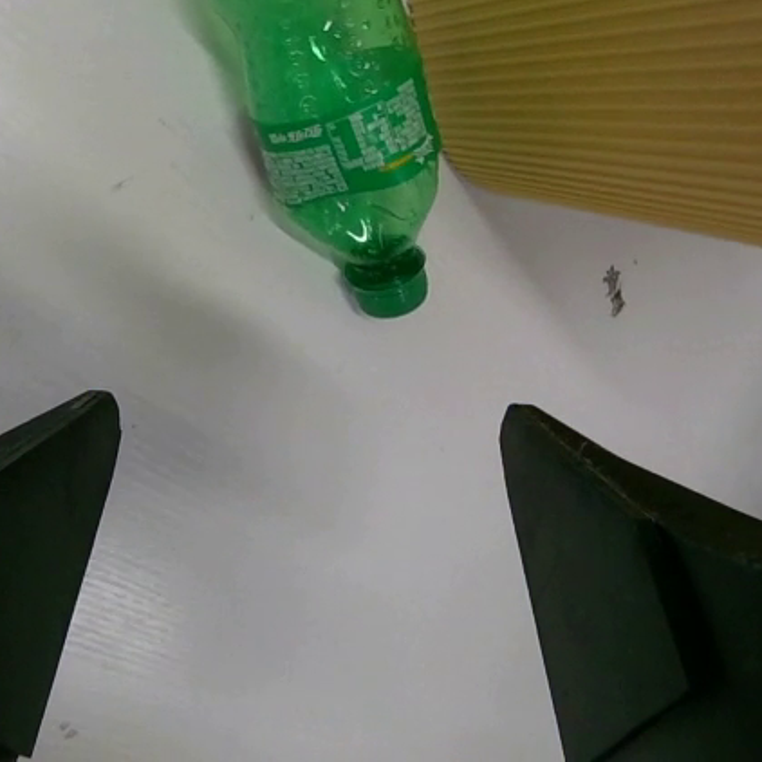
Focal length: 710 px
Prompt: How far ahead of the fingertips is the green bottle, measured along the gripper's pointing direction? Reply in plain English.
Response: Roughly 4.3 inches ahead of the tips.

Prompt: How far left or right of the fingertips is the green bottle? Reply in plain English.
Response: 0.1 inches to the right, roughly.

